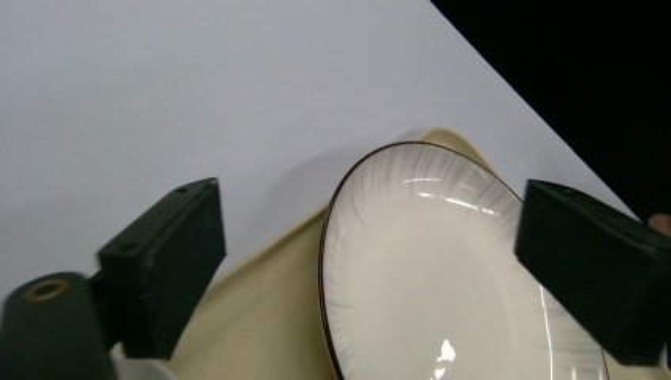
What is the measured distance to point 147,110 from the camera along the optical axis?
6.75 inches

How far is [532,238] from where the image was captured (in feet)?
0.31

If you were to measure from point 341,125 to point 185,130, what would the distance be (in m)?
0.10

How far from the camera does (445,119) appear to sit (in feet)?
1.00

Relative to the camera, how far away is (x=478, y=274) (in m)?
0.22

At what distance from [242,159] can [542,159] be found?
32.0cm

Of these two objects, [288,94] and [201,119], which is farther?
[288,94]

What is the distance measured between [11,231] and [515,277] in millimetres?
258

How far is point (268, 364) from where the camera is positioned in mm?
140

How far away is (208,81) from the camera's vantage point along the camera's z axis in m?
0.20

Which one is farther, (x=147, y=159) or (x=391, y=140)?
(x=391, y=140)

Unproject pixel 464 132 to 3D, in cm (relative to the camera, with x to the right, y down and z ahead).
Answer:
(11.7, -5.3, 31.1)

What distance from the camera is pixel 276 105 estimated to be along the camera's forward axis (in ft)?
0.70

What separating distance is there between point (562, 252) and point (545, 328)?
16.1 centimetres

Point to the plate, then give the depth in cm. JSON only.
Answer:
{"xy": [434, 277], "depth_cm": 20.7}

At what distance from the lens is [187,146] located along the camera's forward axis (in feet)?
0.57

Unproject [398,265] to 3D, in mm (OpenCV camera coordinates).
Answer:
(36, 43, 198)

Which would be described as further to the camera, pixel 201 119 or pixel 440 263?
pixel 440 263
